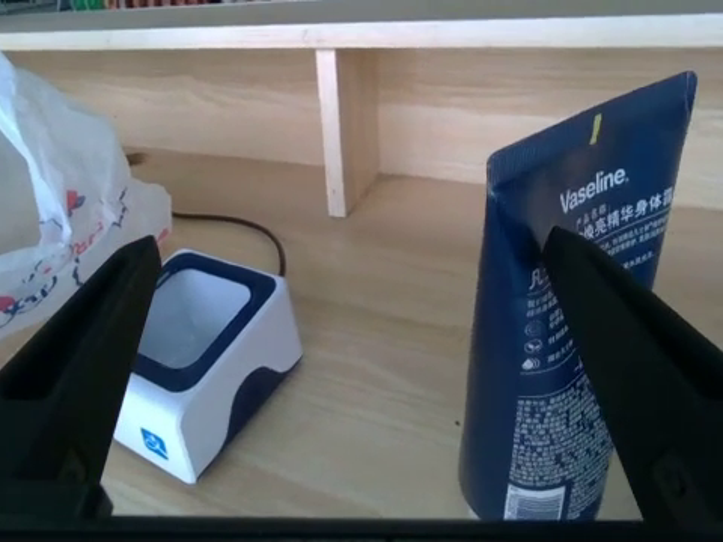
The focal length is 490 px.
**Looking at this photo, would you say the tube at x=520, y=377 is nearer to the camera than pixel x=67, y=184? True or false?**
true

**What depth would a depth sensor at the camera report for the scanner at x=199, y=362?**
~24.5 centimeters

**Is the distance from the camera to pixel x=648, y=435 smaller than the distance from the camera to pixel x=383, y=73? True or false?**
true

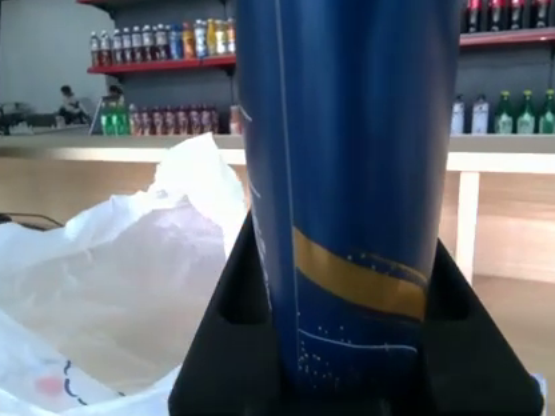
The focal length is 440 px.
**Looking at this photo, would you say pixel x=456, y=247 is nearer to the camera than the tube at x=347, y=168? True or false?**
false

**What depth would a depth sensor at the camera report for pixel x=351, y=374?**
~6.8 centimeters

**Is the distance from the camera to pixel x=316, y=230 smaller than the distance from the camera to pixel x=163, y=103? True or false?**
true

